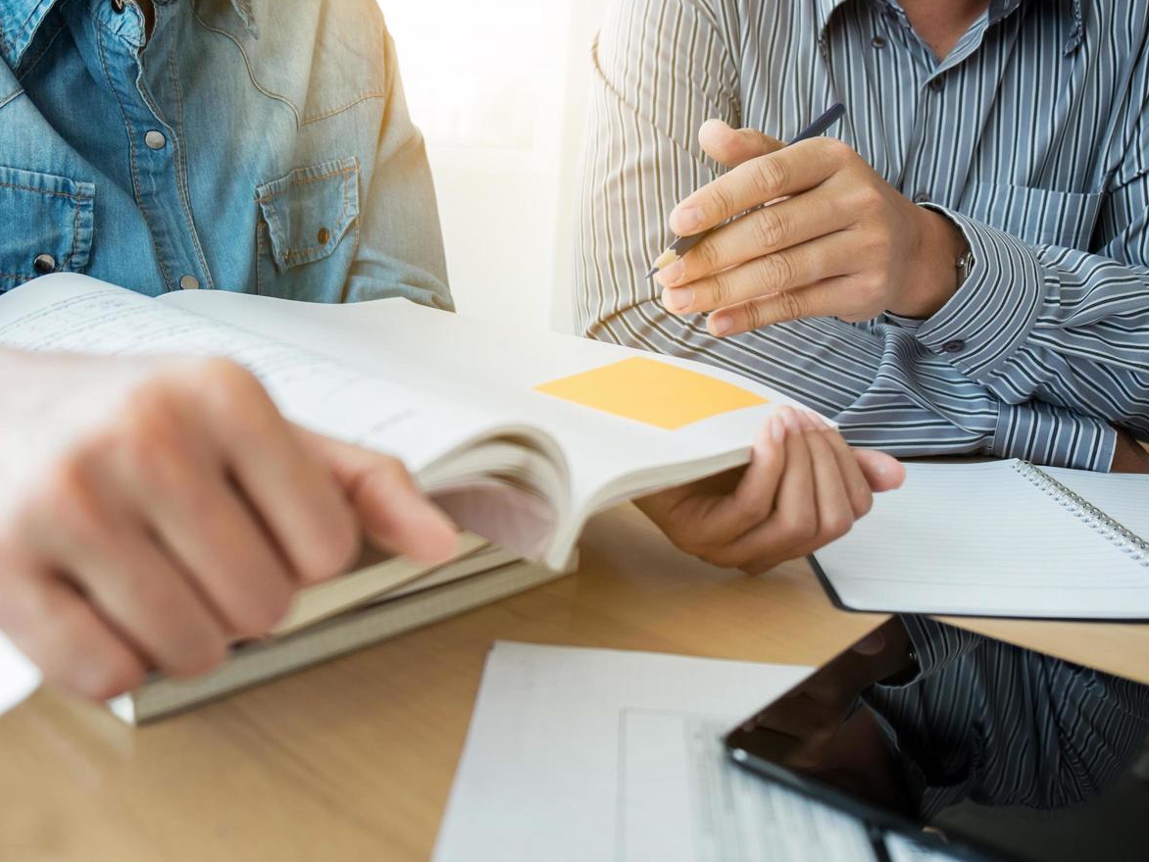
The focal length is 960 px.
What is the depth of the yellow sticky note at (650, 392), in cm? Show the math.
Edge pixels: (537, 386), (766, 402)
Actual size ≈ 12.5 cm
Size in pixels = sqrt((766 - 537)^2 + (402 - 386)^2) = 230 px
Depth = focal length * actual size / size in pixels = 960 * 12.5 / 230 = 52.2 cm
